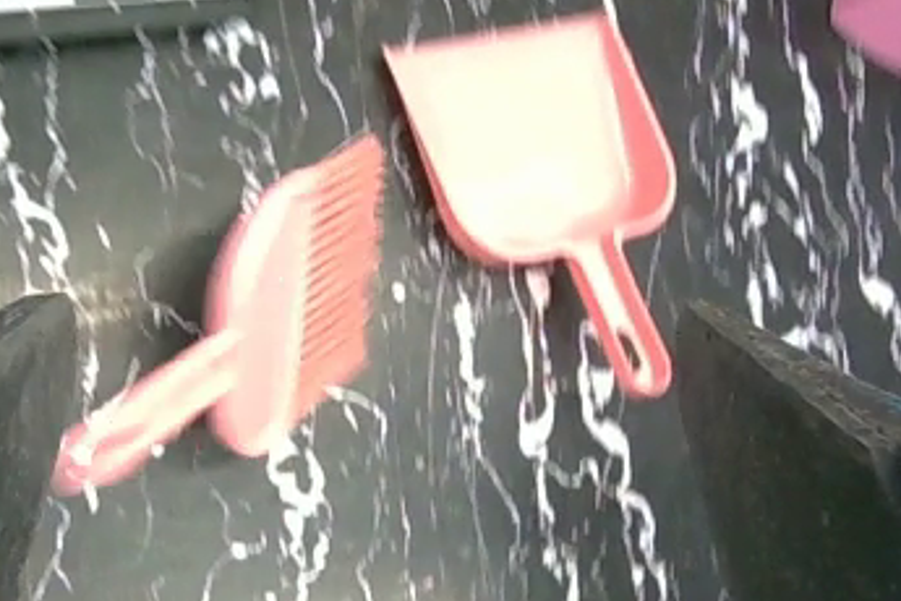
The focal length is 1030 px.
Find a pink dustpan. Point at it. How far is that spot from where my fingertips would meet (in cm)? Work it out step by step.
Where the fingertips would meet: pixel (372, 327), depth ~ 14.9 cm
Pink dustpan: pixel (547, 160), depth ~ 55.2 cm
Forward = object depth - fingertip depth = 55.2 - 14.9 = 40.3 cm
Right of the fingertips ~ 8.9 cm
Down from the fingertips ~ -4.0 cm
Distance = sqrt(forward**2 + right**2 + down**2) = sqrt(40.3**2 + 8.9**2 + (-4.0)**2) = 41.5 cm
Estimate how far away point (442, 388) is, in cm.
50.2
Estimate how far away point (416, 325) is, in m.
0.503
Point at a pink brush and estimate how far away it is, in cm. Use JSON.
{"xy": [291, 283], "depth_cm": 38.6}
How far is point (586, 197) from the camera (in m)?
0.556
